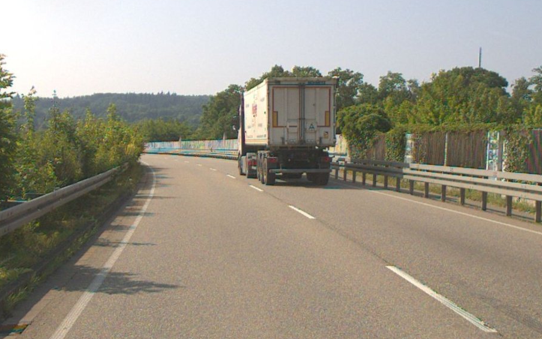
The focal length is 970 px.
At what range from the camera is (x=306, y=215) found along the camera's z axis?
67.6ft

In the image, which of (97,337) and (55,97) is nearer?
(97,337)

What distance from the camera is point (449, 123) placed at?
38.5 metres

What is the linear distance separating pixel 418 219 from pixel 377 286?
369 inches

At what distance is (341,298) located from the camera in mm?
10041

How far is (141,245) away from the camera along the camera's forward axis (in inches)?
586

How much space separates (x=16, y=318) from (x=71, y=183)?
1058 cm

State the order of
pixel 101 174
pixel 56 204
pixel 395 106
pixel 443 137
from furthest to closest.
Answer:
pixel 395 106, pixel 443 137, pixel 101 174, pixel 56 204

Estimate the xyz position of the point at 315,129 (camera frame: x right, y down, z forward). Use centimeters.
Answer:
(157, -137, 3468)

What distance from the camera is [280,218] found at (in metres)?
19.9

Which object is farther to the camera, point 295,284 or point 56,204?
point 56,204

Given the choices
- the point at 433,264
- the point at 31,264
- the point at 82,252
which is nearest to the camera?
the point at 31,264

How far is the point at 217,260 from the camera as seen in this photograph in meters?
13.0

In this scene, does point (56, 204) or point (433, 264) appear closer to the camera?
point (433, 264)

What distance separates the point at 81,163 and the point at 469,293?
13.0 metres

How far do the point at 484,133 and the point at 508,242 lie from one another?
1968 cm

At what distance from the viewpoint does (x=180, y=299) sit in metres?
9.73

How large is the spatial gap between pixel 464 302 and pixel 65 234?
6.98m

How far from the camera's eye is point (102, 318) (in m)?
8.78

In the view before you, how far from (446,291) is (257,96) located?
29662mm

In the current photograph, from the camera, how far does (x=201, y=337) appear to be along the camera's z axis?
7.79 m

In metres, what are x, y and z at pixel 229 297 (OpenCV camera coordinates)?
(-0.43, 1.24, 9.93)

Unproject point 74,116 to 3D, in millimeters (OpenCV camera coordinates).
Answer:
(-5346, -1376, 26074)
